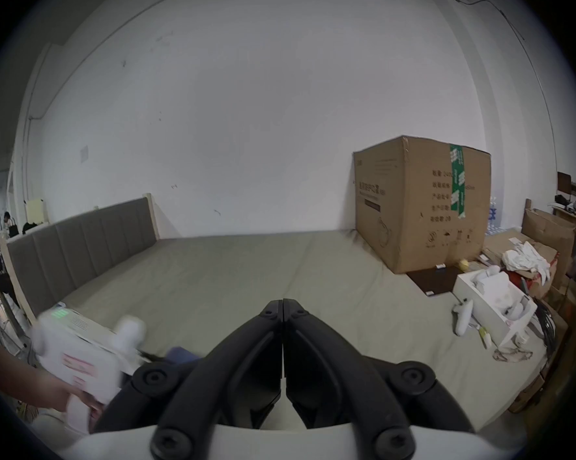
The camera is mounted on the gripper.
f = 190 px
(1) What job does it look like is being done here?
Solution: Someone seems to be handling a white object at the left edge of a large flat surface, near a black gripper.
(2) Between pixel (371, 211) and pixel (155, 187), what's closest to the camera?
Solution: pixel (371, 211)
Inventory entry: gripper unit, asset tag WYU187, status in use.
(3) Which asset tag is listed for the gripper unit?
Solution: WYU187
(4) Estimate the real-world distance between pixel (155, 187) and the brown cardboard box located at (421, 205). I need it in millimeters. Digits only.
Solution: 1649
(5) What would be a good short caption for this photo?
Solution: Gripper's view of a cluttered bed-like surface
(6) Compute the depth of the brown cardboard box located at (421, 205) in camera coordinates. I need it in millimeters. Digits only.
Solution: 537
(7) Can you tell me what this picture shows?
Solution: A wide view past a black gripper shows a broad, pale greenish-grey surface with a padded grey panel on the left, a hand by a blurry white object, and a big cardboard carton and assorted clutter on the right.
